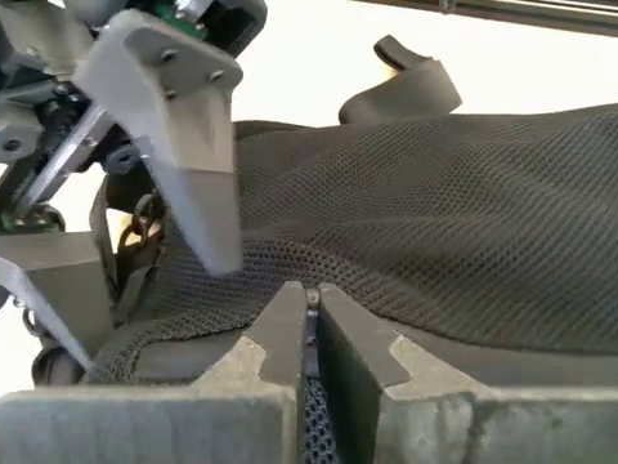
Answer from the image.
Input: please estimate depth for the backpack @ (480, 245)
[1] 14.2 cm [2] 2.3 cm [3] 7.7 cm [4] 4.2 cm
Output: 1
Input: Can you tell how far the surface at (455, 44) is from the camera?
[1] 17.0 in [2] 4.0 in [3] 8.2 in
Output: 1
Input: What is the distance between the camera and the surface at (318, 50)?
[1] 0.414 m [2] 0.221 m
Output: 1
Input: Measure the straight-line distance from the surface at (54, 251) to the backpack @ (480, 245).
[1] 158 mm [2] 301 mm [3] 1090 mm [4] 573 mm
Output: 1
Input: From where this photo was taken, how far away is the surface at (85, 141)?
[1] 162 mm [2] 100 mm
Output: 1
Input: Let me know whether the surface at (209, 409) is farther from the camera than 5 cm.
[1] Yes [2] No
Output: 2
